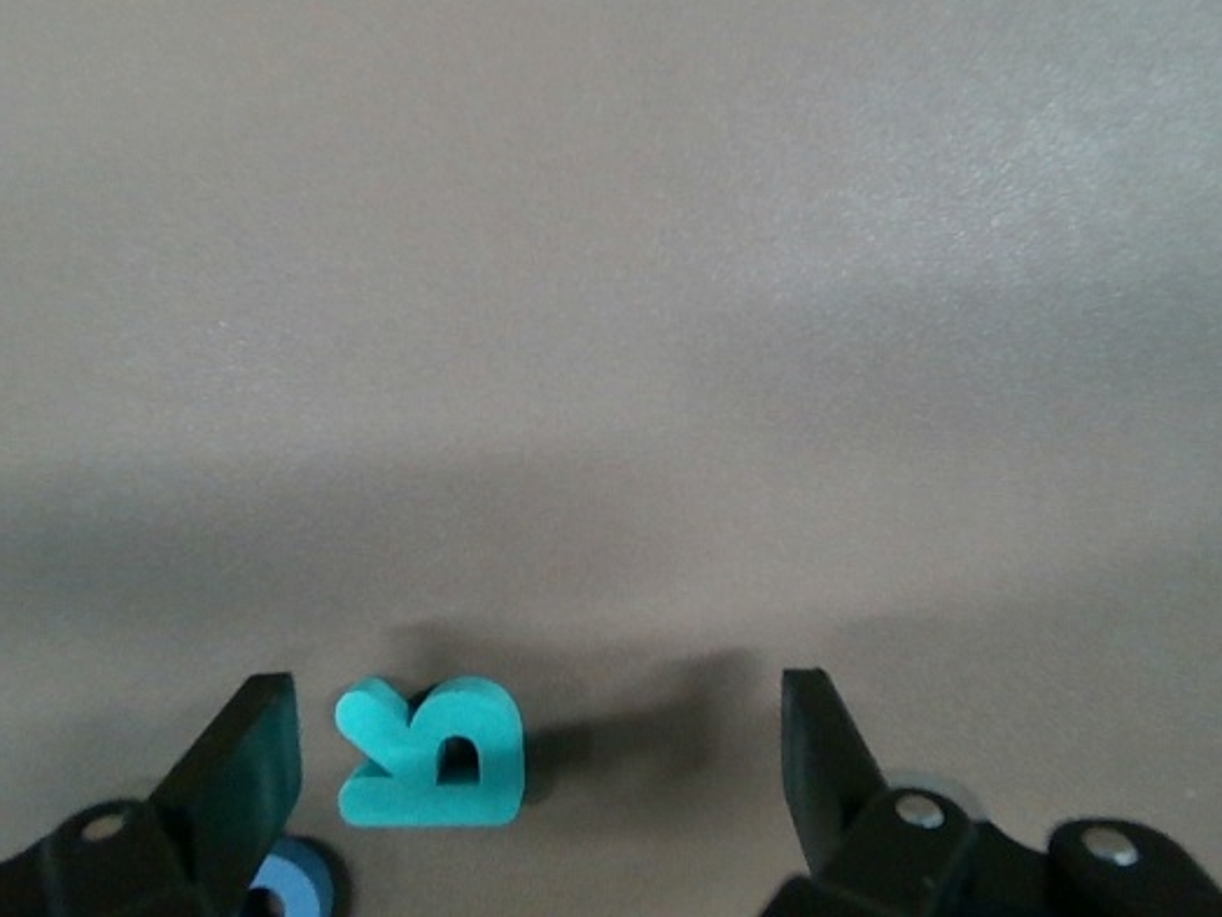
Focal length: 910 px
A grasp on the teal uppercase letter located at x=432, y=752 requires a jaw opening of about three centimetres.
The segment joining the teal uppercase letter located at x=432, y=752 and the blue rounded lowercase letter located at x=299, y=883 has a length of four centimetres.
